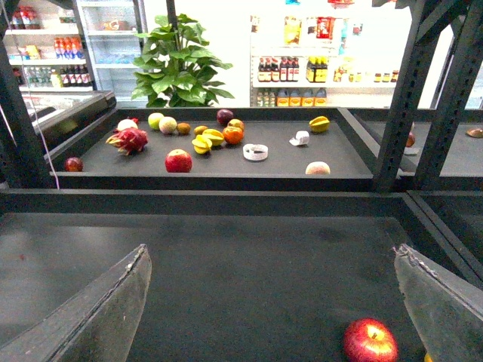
A gripper starting at the camera moves straight at a fixed speed. Which of the red fruit at pixel [130, 139] or the red apple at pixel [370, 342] takes more time to reach?
(A) the red apple
(B) the red fruit
-> B
If things can only be pushed rightward in the camera's view, which of the red apple or the red fruit at pixel [130, 139] should be pushed to widen the gap between them?
(A) the red fruit
(B) the red apple
-> B
Would a line sliding down from the top of the photo reach the red fruit at pixel [130, 139] before the red apple?
(A) yes
(B) no
-> A
Measuring sideways from the red apple, which edge of the frame, right or left, could a ruler reach in the shortest distance?
(A) right
(B) left
-> A
Turn the image a quarter turn anticlockwise: which of the red apple or the red fruit at pixel [130, 139] is then nearer the right-hand edge?
(A) the red fruit
(B) the red apple
-> B
